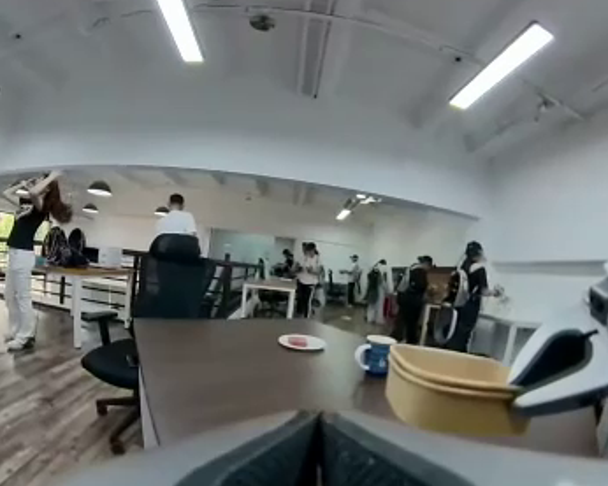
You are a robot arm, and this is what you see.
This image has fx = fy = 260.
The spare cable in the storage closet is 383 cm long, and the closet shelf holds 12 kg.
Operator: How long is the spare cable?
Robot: 383 cm
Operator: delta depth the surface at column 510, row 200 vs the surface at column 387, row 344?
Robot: 2.74 metres
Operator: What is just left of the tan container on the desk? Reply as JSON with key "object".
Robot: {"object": "blue mug"}
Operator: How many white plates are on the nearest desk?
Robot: There is one white plate on the desk.
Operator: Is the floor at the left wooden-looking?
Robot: Yes, it looks like wood.
